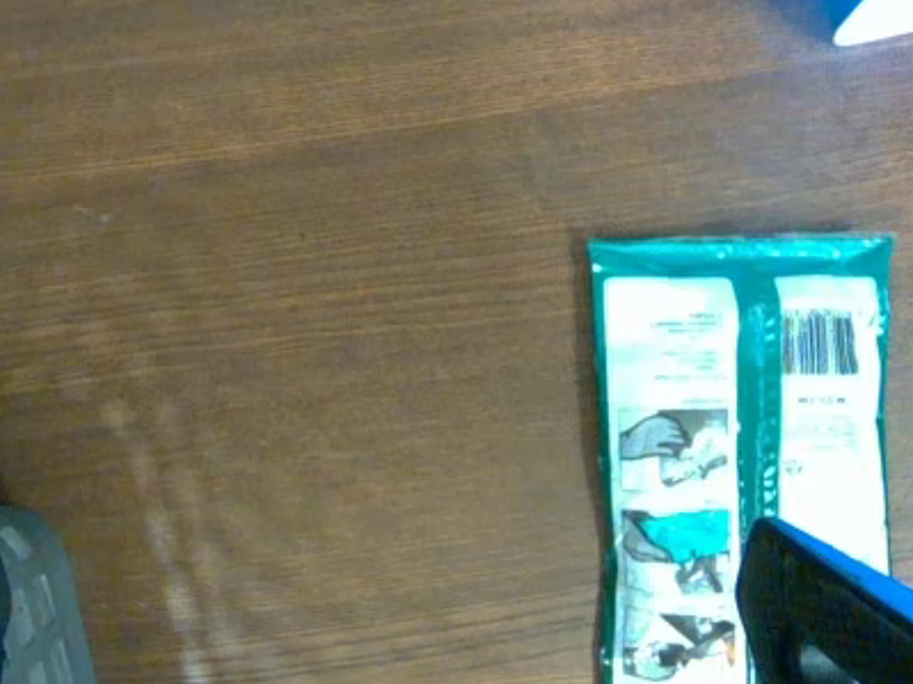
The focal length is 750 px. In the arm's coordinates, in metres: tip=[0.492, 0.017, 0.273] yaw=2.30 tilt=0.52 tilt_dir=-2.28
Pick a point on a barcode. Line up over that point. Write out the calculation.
Barcode: at (820, 355)
Where the gripper would land: (418, 406)
Error right in the picture ≈ 0.189 m
Error up in the picture ≈ 0.028 m
Picture right, in the arm's axes = (cos(yaw), sin(yaw)) = (cos(2.30), sin(2.30)) = (-0.666, 0.746)
Picture up, in the arm's axes = (-sin(yaw), cos(yaw)) = (-0.746, -0.666)
Move = error right × picture right + error up × picture up = 0.189 × (-0.666, 0.746) + 0.028 × (-0.746, -0.666) = (-0.147, 0.122) m
New position = tip + move = (0.492, 0.017) + (-0.147, 0.122) = (0.345, 0.139) m
Length of the move = √((-0.147)² + 0.122²) = 0.191 m
Already lined up (within 0.02 m)? 0.191 ≥ 0.02, so no
